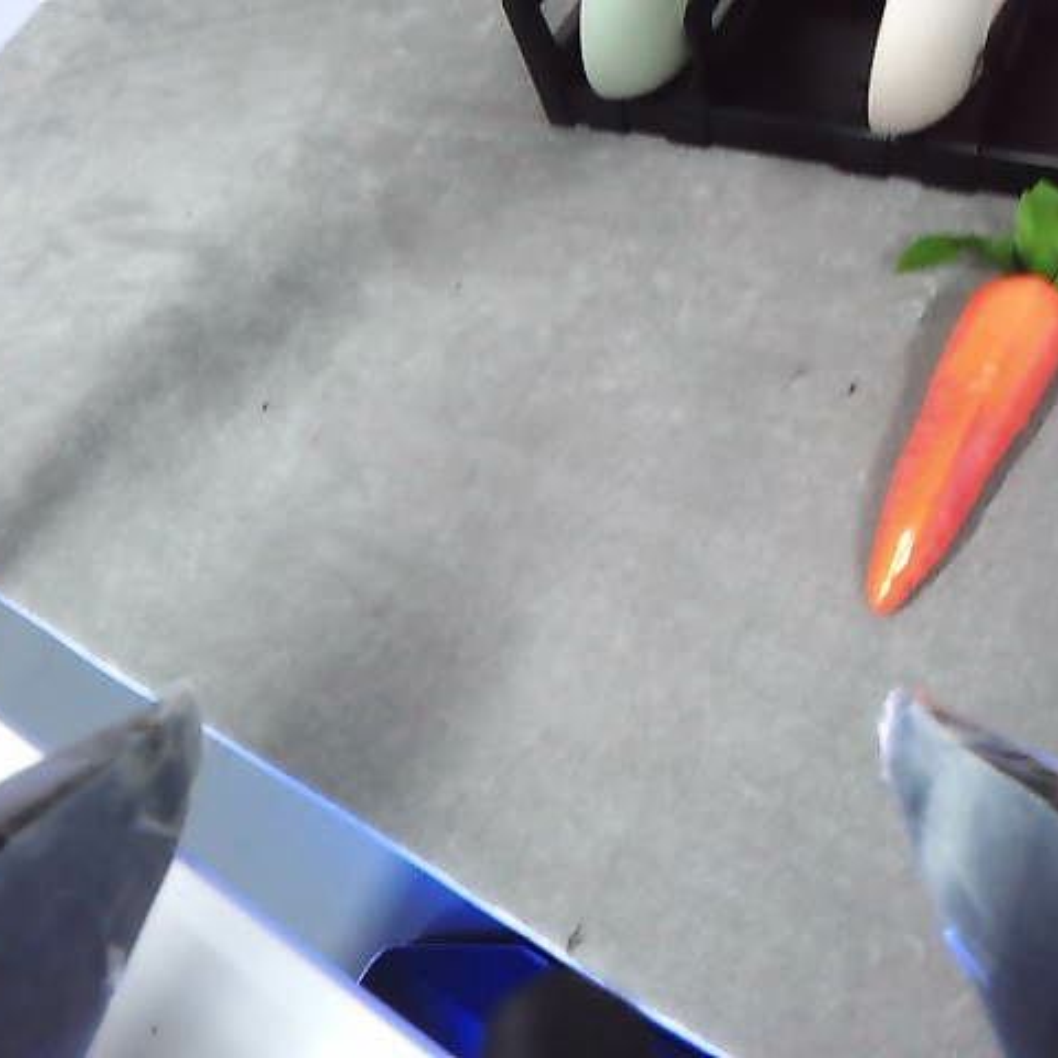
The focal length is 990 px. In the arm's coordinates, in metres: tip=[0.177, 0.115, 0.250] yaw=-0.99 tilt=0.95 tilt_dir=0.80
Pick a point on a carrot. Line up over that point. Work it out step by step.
Carrot: pixel (1006, 347)
Where the gripper would land: (746, 971)
Error right in the image ≈ 0.119 m
Error up in the image ≈ 0.203 m
Image right, in the arm's axes = (cos(yaw), sin(yaw)) = (cos(-0.99), sin(-0.99)) = (0.549, -0.836)
Image up, in the arm's axes = (-sin(yaw), cos(yaw)) = (0.836, 0.549)
Move = error right * image right + error up * image up = 0.119 * (0.549, -0.836) + 0.203 * (0.836, 0.549) = (0.235, 0.012) m
Target = tip + move = (0.177, 0.115) + (0.235, 0.012) = (0.412, 0.127) m
Length of the move = sqrt(0.235^2 + 0.012^2) = 0.235 m
Lined up before the move (within 0.02 m)? 0.235 >= 0.02, so no
